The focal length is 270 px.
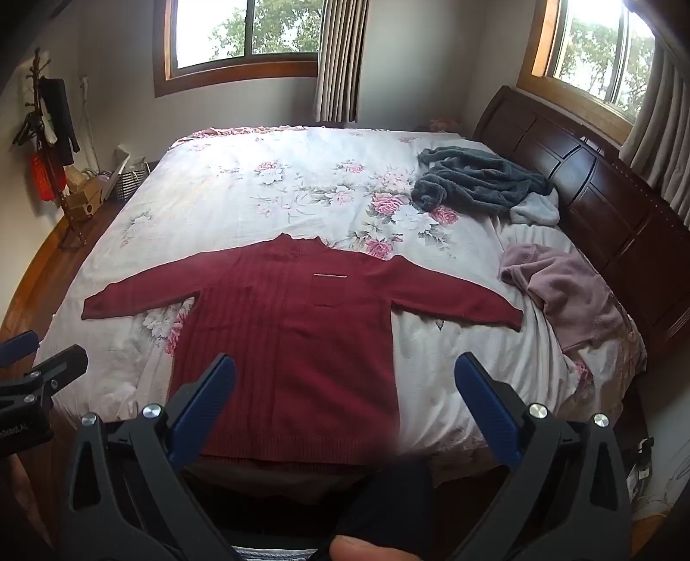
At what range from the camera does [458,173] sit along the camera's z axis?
921 millimetres

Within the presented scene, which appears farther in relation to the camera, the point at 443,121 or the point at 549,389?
the point at 443,121

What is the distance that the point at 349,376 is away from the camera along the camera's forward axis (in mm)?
487

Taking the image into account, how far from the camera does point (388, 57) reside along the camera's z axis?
1.395 meters

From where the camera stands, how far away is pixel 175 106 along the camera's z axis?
4.810 ft

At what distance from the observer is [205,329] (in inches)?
20.00

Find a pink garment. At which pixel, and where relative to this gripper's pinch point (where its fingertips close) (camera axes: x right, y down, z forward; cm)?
[565,294], offset (62.7, -0.3, 43.0)

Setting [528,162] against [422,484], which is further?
[528,162]

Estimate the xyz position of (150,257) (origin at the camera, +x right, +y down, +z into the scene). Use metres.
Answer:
(-0.590, -0.074, 0.636)

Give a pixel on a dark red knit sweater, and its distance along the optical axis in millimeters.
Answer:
(293, 337), 530 millimeters

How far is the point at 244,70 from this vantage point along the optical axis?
141.1cm

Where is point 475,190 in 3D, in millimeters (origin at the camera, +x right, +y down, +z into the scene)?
(503, -356, 891)

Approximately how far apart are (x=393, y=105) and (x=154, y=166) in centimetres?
216.6

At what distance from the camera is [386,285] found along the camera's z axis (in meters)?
0.647

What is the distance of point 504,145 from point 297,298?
4.968ft

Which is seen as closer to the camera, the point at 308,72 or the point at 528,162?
the point at 528,162

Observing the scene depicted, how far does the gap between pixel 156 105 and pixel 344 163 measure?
1.871 metres

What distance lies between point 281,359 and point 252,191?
70.6 centimetres

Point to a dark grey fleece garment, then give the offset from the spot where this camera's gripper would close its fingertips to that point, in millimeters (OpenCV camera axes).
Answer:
(479, 181), offset (530, -437, 770)

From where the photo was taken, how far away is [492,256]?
76.9 centimetres

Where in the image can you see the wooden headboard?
(604, 190)
